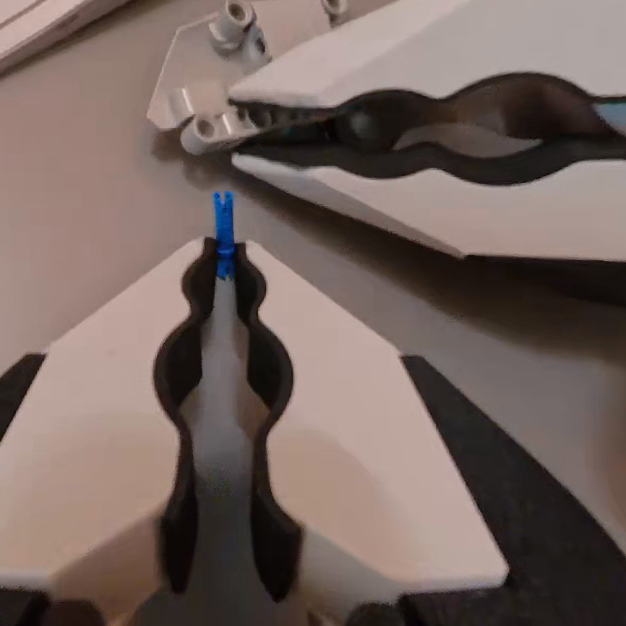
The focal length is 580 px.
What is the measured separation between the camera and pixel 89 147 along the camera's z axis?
14.5 cm

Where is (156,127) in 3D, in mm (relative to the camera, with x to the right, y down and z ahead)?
(-44, -51, 154)

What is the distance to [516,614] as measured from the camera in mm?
65

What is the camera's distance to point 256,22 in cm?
14.3

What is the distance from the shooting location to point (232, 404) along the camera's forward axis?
151mm

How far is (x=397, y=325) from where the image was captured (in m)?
0.179

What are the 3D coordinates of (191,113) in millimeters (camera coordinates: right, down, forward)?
(-31, -48, 137)

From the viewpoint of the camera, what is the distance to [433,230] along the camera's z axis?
149mm

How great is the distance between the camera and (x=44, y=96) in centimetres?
14.1

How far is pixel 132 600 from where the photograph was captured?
6.8 centimetres

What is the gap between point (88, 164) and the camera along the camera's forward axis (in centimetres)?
14.4
